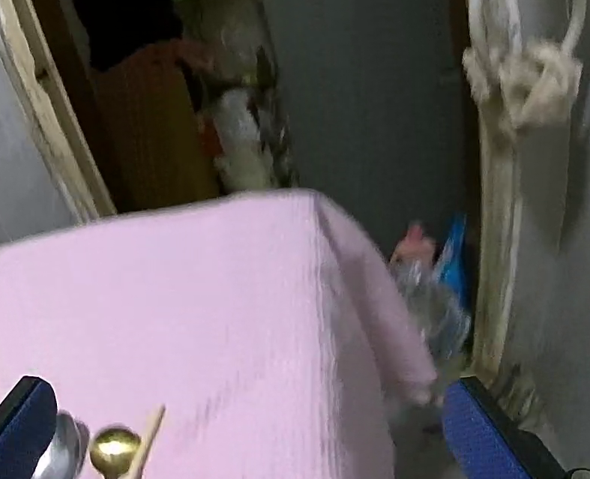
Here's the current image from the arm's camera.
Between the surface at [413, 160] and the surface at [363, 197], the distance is 6.1 inches.
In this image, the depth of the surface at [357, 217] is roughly 46.2 inches.
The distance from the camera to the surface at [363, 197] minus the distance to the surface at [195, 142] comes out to -17.3 inches.
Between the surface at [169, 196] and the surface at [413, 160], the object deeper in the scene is the surface at [169, 196].
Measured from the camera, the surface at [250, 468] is 7.6 inches away.
